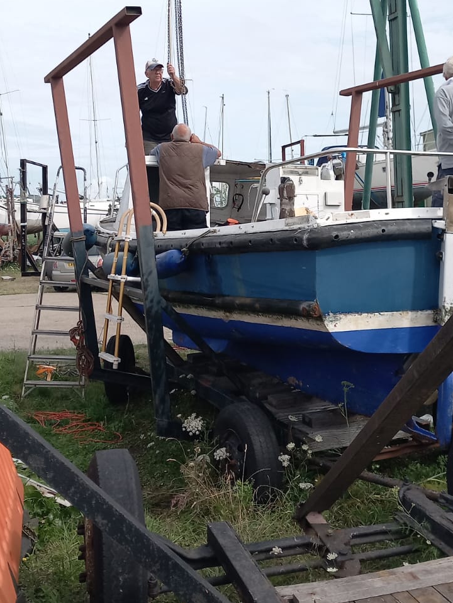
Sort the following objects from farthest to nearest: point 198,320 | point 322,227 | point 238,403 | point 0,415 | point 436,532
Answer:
point 198,320 > point 238,403 > point 322,227 > point 436,532 > point 0,415

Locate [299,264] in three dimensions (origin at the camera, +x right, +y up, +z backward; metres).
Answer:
(0.40, 0.20, -4.31)

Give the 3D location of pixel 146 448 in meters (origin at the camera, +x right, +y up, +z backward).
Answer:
(-0.57, -1.06, -5.96)

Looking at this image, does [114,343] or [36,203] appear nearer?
[114,343]

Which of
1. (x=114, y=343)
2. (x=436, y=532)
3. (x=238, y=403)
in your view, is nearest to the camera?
(x=436, y=532)

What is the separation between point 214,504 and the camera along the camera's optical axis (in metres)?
4.30

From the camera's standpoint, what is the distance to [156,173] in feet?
25.6

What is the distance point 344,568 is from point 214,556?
0.52 meters

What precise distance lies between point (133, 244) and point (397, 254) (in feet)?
9.24

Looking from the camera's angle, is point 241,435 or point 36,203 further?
point 36,203

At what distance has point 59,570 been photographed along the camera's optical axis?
3690mm

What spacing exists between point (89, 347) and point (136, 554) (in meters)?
5.00

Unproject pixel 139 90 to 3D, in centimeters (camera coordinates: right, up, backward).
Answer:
(-88, 213, -795)

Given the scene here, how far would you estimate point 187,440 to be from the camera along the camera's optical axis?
5587 millimetres

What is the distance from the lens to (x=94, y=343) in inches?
289

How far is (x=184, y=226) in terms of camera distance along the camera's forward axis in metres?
6.86

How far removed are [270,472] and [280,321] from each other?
33.4 inches

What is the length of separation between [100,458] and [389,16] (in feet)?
15.7

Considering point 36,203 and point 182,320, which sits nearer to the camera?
point 182,320

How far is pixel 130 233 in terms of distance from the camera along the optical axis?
22.8ft

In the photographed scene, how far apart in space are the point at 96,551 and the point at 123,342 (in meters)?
4.71

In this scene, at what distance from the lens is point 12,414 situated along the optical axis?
2301 mm

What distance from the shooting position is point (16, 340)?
10.8 metres
